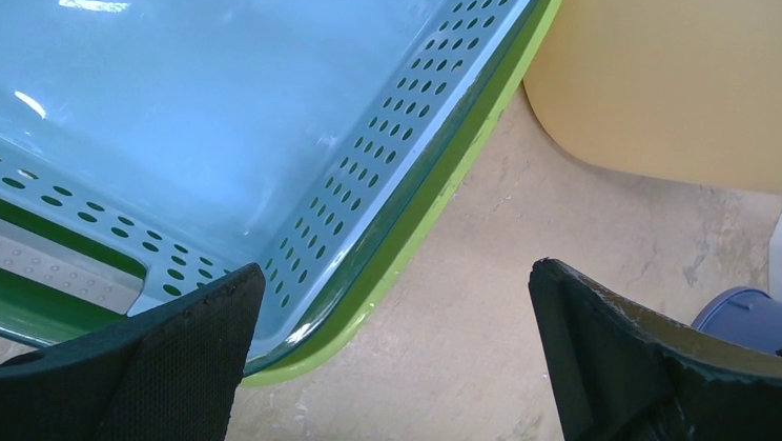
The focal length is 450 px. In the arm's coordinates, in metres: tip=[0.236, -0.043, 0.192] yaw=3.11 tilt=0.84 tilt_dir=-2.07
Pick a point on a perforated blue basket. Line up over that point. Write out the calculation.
Perforated blue basket: pixel (225, 80)
Where the gripper would land: (328, 224)
Gap right in the picture ~ -0.043 m
Gap up in the picture ~ 0.076 m
Picture right, in the arm's axes = (cos(yaw), sin(yaw)) = (cos(3.11), sin(3.11)) = (-1.000, 0.032)
Picture up, in the arm's axes = (-sin(yaw), cos(yaw)) = (-0.032, -1.000)
Move = gap right * picture right + gap up * picture up = -0.043 * (-1.000, 0.032) + 0.076 * (-0.032, -1.000) = (0.041, -0.077) m
Goal = tip + move = (0.236, -0.043) + (0.041, -0.077) = (0.277, -0.120) m
Distance to move = sqrt(0.041**2 + (-0.077)**2) = 0.087 m
Lined up already (within 0.02 m)? 0.087 >= 0.02, so no
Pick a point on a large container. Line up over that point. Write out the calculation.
Large container: pixel (695, 78)
Where the gripper would land: (328, 224)
Gap right in the picture ~ 0.178 m
Gap up in the picture ~ 0.078 m
Picture right, in the arm's axes = (cos(yaw), sin(yaw)) = (cos(3.11), sin(3.11)) = (-1.000, 0.032)
Picture up, in the arm's axes = (-sin(yaw), cos(yaw)) = (-0.032, -1.000)
Move = gap right * picture right + gap up * picture up = 0.178 * (-1.000, 0.032) + 0.078 * (-0.032, -1.000) = (-0.180, -0.072) m
Goal = tip + move = (0.236, -0.043) + (-0.180, -0.072) = (0.056, -0.115) m
Distance to move = sqrt((-0.180)**2 + (-0.072)**2) = 0.194 m
Lined up already (within 0.02 m)? 0.194 >= 0.02, so no
